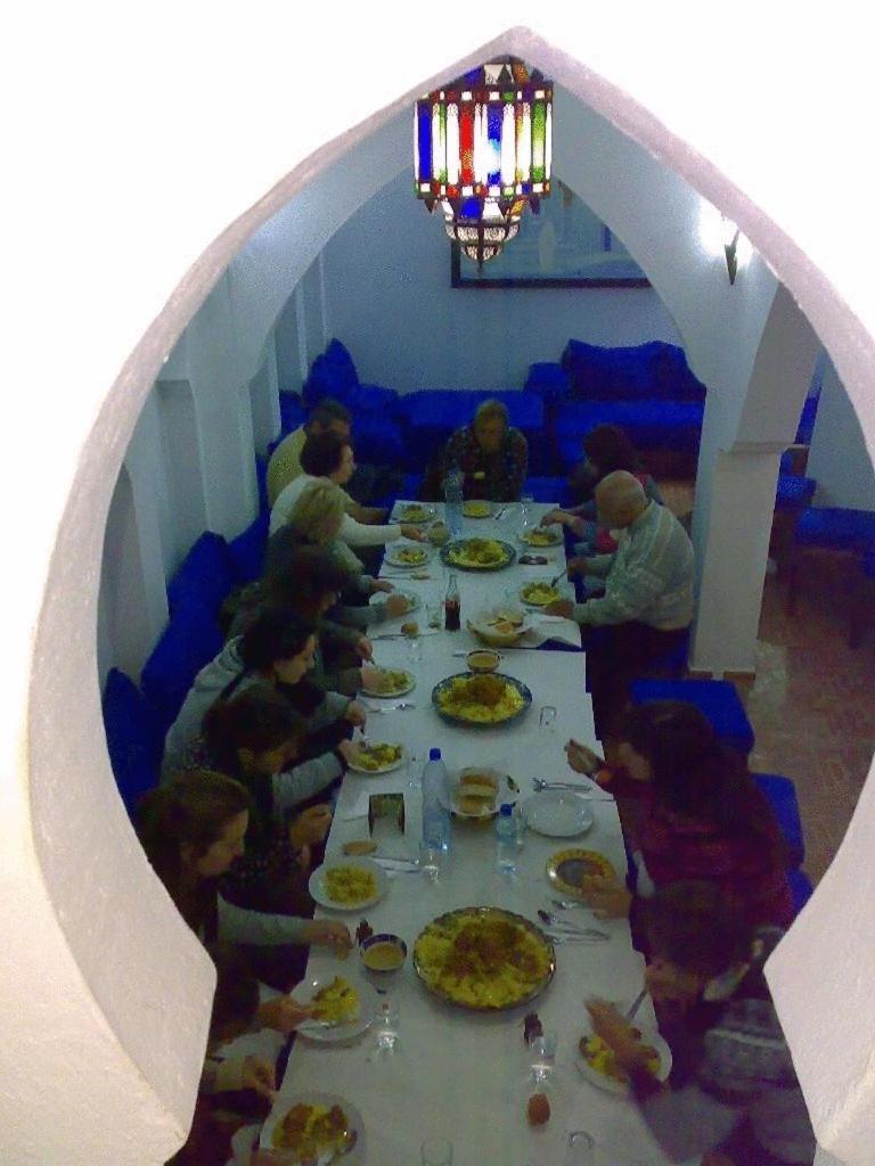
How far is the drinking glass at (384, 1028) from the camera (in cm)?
290.2
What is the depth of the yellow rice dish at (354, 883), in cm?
342.2
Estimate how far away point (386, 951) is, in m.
3.13
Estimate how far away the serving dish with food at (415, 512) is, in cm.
671.5
